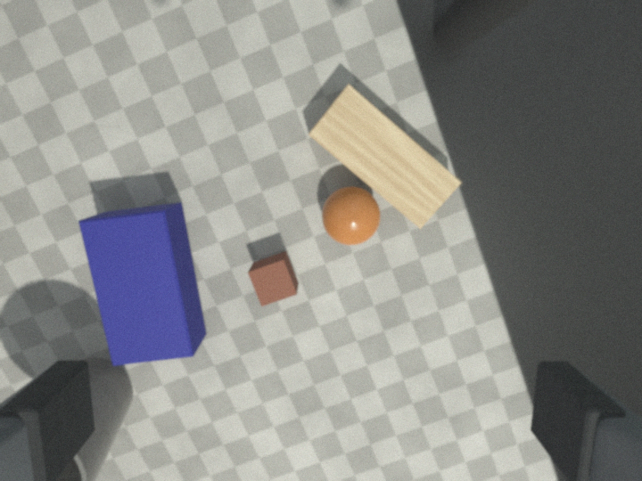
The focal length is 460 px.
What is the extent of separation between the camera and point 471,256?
1.206 ft

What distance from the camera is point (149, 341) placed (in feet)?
1.102

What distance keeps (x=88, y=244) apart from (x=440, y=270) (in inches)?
10.30

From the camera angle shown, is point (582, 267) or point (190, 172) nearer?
point (190, 172)

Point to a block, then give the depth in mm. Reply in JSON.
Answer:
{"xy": [274, 279], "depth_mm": 342}

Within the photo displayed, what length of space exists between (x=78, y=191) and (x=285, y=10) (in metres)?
0.207

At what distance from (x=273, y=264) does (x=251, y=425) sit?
0.157m

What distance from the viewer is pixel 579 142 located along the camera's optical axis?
42.45 inches

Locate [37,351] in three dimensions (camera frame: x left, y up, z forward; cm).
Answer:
(23.6, -9.2, 38.4)

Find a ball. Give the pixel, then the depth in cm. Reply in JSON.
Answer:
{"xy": [350, 216], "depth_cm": 31.8}

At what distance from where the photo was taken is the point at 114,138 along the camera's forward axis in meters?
0.348

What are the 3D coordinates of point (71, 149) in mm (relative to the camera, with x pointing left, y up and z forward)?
(188, 69, 349)

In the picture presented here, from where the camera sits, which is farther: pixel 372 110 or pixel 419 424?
pixel 419 424

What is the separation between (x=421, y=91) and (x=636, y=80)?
0.988m

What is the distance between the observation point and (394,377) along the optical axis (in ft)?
1.279

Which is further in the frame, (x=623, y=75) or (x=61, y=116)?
(x=623, y=75)

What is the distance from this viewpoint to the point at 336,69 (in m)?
0.338

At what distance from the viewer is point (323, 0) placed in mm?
328

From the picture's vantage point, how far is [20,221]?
0.361 m
